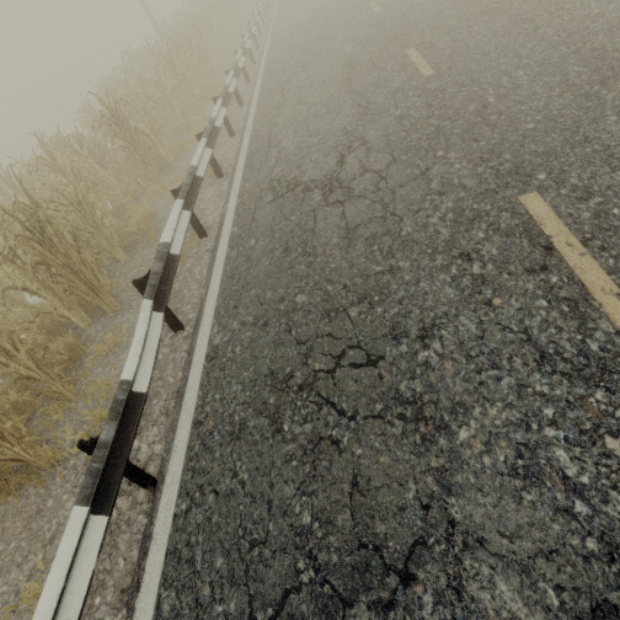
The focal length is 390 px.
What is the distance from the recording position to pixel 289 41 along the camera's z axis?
1287 centimetres

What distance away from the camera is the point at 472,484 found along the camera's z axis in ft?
8.28

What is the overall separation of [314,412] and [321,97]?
282 inches

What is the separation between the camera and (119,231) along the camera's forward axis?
6829 millimetres

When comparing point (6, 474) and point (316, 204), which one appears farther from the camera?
point (316, 204)

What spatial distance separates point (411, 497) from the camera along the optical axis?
8.48 ft

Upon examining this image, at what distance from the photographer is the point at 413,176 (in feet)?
16.5

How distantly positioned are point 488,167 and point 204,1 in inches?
755

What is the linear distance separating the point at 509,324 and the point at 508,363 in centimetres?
37

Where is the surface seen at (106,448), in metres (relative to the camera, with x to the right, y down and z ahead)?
(-1.46, 0.99, 2.72)

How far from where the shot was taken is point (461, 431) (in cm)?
276

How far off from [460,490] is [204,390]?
241 centimetres

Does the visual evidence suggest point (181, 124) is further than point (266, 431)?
Yes

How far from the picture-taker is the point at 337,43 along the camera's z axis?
1044 cm

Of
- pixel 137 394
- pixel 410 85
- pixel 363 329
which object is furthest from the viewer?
pixel 410 85

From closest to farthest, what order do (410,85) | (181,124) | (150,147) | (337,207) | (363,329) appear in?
1. (363,329)
2. (337,207)
3. (410,85)
4. (150,147)
5. (181,124)

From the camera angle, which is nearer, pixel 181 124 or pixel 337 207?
pixel 337 207

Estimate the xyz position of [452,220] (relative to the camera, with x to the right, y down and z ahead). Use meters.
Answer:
(1.47, -0.94, 4.23)

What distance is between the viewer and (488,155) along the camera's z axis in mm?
4787

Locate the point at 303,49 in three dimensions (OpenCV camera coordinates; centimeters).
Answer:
(-23, -757, 1141)

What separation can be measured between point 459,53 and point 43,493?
9.03 meters

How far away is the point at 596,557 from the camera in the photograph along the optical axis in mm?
2132
